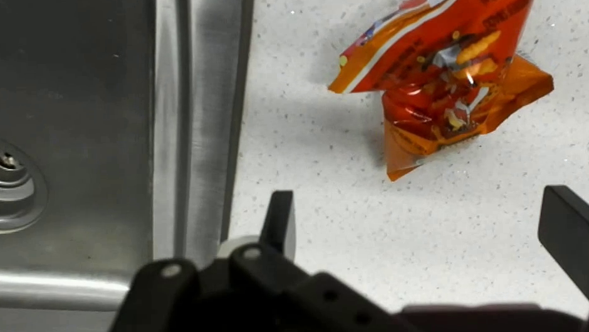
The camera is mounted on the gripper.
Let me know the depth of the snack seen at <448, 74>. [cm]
20.5 cm.
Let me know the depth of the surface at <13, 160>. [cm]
45.9 cm.
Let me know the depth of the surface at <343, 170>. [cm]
30.6 cm.
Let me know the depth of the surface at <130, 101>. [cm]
40.9 cm.
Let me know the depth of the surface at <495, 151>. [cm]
30.4 cm.
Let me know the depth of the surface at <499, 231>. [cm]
34.6 cm.
